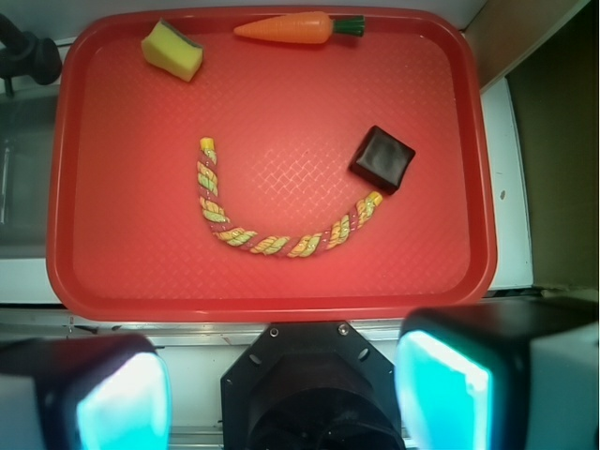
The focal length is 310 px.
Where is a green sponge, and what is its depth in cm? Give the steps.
Pixel: (172, 50)
Edge pixels: (148, 35), (197, 70)
Size in pixels = sqrt((197 - 148)**2 + (70 - 35)**2) = 60 px
True size ~ 5.2 cm
Depth = focal length * true size / size in pixels = 310 * 5.2 / 60 = 26.9 cm
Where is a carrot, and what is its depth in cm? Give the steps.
Pixel: (296, 28)
Edge pixels: (234, 28), (364, 28)
Size in pixels = 364 - 234 = 130 px
True size ~ 12.4 cm
Depth = focal length * true size / size in pixels = 310 * 12.4 / 130 = 29.6 cm
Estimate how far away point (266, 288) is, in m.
0.275
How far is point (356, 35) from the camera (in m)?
0.286
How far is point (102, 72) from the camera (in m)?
0.298
